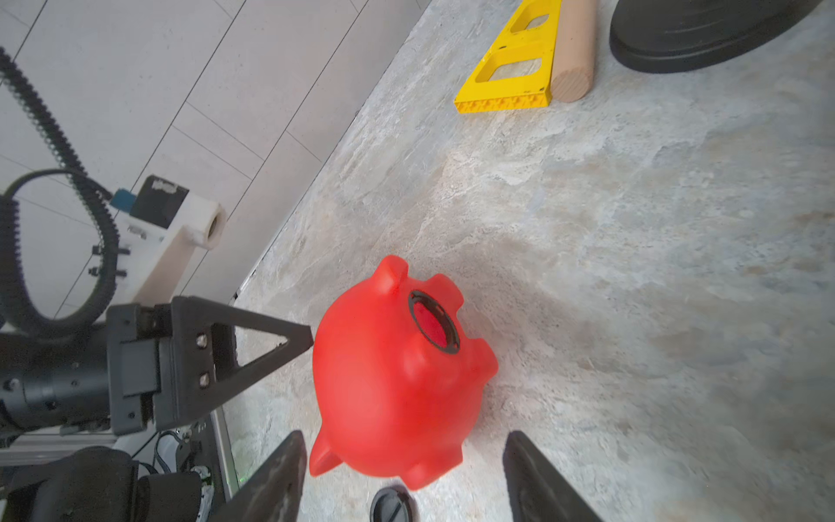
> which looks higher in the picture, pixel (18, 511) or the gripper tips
the gripper tips
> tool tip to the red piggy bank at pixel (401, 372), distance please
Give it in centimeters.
4.8 centimeters
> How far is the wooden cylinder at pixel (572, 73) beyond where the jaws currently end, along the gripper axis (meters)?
0.216 meters
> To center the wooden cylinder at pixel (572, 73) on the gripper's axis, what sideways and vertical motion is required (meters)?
right: 0.132 meters, then up: 0.119 meters
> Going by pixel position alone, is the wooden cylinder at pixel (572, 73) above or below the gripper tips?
above
